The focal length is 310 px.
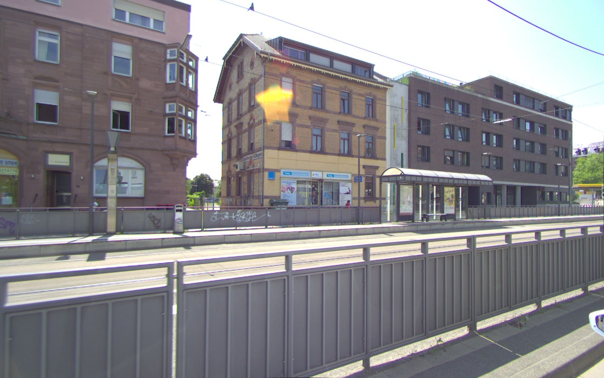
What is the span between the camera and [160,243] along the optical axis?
9576 millimetres

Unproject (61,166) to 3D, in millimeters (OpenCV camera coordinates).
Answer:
(-16076, -1575, 20496)

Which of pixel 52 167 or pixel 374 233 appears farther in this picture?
pixel 52 167

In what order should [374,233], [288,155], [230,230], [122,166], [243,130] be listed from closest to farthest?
[230,230], [374,233], [122,166], [288,155], [243,130]

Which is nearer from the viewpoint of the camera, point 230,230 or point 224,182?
point 230,230

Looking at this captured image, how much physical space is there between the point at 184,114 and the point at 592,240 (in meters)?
21.8

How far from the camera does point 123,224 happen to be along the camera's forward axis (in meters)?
11.3

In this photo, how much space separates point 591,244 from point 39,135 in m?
23.6

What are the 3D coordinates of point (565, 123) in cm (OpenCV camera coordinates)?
(4449, -1103, 5271)

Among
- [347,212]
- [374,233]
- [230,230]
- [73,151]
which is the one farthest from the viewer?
[73,151]

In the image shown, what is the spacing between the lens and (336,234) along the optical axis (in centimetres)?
1250

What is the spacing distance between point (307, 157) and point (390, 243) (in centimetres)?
1730

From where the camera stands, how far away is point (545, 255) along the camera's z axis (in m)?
4.03

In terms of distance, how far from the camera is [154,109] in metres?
20.6

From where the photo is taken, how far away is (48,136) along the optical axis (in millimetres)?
17762

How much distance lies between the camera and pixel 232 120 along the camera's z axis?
31.5 metres

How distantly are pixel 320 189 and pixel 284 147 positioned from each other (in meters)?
9.32

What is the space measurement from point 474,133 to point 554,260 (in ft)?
132

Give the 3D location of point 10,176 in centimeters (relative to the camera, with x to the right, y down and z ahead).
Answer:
(-1639, -80, 1725)

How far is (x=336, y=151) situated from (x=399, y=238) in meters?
17.7

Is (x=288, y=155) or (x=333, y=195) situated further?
(x=333, y=195)

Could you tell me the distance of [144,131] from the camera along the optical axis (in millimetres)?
20255

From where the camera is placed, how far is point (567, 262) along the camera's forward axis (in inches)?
176
